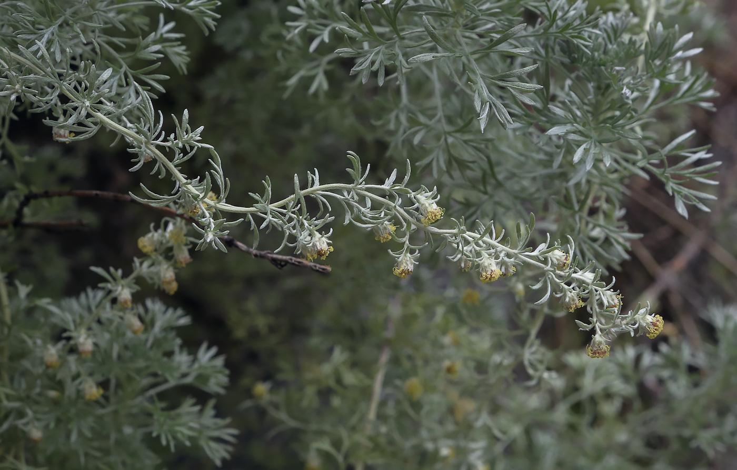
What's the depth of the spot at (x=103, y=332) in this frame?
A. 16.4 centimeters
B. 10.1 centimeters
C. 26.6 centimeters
C
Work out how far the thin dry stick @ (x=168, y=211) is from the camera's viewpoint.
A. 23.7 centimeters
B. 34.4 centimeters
A
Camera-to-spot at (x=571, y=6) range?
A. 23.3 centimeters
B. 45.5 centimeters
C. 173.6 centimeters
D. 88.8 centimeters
A
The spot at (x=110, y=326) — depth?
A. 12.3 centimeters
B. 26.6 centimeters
B
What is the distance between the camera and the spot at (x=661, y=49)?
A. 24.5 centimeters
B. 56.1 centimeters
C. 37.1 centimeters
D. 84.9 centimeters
A
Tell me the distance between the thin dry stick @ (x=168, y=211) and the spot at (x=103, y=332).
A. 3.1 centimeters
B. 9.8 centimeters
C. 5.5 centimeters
C
